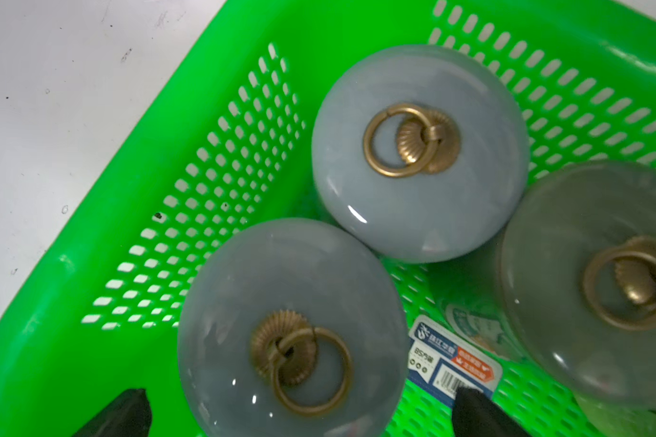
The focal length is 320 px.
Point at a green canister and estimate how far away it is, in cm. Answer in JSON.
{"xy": [603, 289], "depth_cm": 10.2}
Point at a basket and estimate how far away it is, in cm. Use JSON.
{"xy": [622, 90], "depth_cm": 12.5}
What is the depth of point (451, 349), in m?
0.19
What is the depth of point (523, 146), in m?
0.11
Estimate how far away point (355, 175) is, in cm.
11.4
